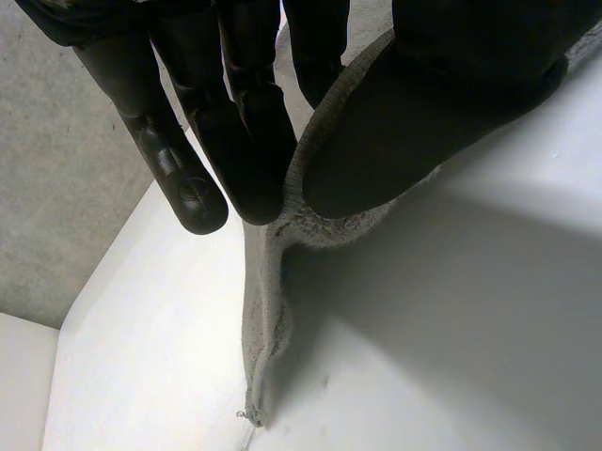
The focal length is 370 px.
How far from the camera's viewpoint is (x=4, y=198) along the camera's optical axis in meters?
0.57

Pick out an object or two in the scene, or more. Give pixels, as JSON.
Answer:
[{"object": "hem", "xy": [282, 212]}]

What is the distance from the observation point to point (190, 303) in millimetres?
300

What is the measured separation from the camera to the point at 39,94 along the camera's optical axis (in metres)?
0.56

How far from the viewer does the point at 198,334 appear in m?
0.27

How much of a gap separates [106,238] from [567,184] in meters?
0.69

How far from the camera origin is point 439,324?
13.3 centimetres

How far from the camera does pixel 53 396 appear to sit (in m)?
0.48

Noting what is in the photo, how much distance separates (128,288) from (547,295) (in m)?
0.45

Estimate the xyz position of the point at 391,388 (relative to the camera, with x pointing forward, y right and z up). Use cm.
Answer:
(13.4, 3.3, -5.8)

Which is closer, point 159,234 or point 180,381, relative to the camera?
point 180,381

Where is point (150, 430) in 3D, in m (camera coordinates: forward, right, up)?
(0.256, -0.106, -0.142)

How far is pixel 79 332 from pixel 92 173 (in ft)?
0.86

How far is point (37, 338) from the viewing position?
58.8cm

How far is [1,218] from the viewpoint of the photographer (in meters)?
0.57

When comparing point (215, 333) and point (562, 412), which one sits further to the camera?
point (215, 333)

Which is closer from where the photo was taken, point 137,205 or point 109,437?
point 109,437

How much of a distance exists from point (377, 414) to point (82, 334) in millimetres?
509
